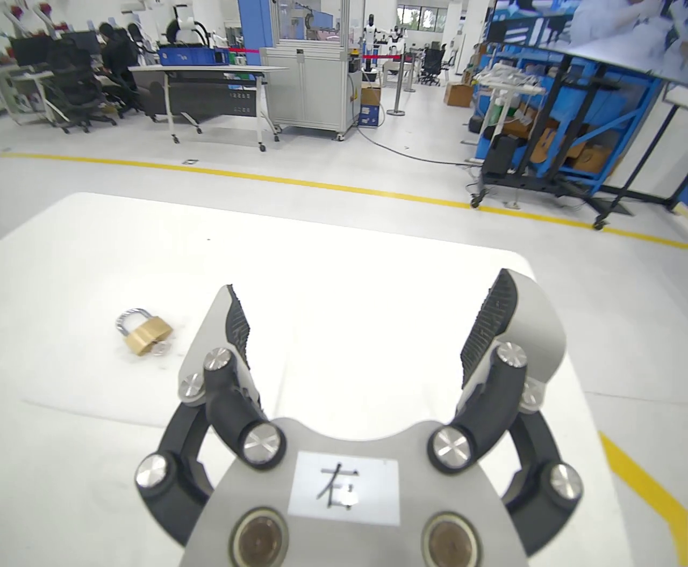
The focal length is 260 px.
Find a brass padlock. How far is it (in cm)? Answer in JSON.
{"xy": [149, 335], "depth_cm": 29.9}
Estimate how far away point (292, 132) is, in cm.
323.9
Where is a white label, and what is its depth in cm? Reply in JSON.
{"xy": [333, 487], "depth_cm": 5.2}
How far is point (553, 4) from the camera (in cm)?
129.5
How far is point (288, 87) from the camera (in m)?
2.854
